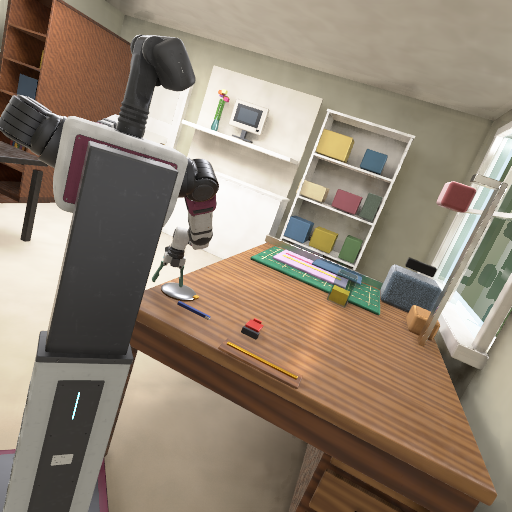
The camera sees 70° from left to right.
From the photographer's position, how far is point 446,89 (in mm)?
3776

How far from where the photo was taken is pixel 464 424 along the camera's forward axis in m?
1.363

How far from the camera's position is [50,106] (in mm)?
4163

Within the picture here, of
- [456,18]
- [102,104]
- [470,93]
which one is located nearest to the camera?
[456,18]

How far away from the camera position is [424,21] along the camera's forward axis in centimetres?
260.8

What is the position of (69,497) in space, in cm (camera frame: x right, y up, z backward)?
(-49.3, -63.8, -97.1)

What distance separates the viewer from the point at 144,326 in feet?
4.500

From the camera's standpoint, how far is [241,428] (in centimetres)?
206.4

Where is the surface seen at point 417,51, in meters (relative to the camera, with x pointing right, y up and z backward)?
(1.377, 1.743, -3.133)

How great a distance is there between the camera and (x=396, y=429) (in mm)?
1183

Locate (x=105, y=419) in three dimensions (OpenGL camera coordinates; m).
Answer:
(-0.380, -0.413, -0.928)

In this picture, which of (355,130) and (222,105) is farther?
(222,105)

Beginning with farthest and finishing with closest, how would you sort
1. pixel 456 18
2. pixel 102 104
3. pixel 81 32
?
1. pixel 102 104
2. pixel 81 32
3. pixel 456 18

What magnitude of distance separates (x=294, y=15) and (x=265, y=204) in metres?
2.025

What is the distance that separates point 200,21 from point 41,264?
3.431m

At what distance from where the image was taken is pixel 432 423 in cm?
129.3

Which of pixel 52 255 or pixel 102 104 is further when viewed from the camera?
pixel 102 104

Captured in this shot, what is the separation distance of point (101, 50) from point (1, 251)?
2.870 metres

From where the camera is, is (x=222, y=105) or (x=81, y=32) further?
(x=222, y=105)

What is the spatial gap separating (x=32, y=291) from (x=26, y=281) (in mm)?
158

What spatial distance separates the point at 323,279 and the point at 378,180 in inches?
101.46

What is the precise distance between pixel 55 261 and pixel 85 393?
2.713m

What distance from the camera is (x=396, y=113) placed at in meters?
4.530
